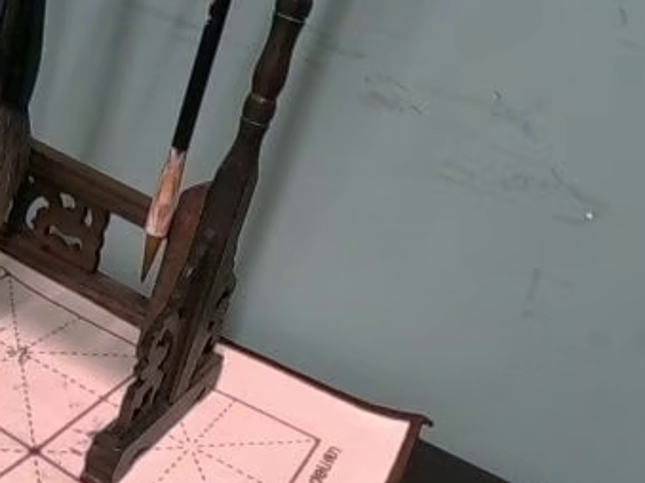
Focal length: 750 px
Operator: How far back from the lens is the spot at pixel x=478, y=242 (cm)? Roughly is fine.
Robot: 39 cm
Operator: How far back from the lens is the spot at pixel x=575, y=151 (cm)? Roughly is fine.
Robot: 36 cm
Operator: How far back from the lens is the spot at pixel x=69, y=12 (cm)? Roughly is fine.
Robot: 42 cm
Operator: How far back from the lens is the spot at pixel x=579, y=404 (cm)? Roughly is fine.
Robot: 40 cm
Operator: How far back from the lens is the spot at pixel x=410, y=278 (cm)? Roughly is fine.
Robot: 40 cm
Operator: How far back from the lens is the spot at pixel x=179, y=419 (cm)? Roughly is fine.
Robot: 35 cm
